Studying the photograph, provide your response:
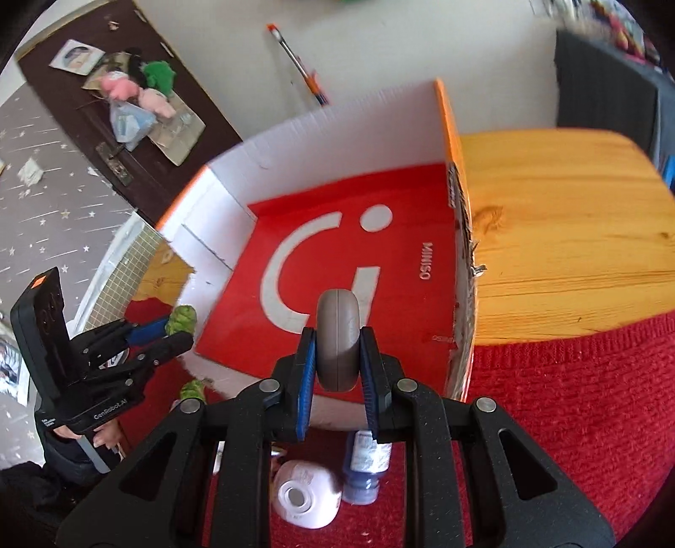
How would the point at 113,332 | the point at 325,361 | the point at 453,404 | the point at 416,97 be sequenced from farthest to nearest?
1. the point at 113,332
2. the point at 416,97
3. the point at 325,361
4. the point at 453,404

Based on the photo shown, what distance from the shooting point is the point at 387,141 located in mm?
203

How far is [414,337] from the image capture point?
0.163 metres

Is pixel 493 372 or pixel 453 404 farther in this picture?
pixel 493 372

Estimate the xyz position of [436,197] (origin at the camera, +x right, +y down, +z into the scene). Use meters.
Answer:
(0.094, -0.076, 0.212)

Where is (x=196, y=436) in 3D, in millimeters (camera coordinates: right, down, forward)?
(-38, 43, 56)

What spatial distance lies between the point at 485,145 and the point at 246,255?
0.323 m

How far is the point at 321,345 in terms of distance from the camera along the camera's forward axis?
10.8cm

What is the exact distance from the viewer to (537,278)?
0.141m

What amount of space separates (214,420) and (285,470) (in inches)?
3.98

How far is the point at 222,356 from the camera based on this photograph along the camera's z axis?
23.4 cm

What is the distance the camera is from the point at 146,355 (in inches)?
6.89

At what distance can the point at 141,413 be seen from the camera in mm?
247

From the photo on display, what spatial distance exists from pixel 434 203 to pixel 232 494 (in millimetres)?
235

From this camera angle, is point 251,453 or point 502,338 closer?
point 251,453

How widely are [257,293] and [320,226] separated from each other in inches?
3.77

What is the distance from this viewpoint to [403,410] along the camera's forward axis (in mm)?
71

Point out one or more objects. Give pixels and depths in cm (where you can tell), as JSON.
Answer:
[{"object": "blue bottle", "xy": [364, 468], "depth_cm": 10.9}, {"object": "grey rounded case", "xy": [337, 337], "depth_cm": 10.8}, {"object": "red knitted cloth", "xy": [569, 400]}]
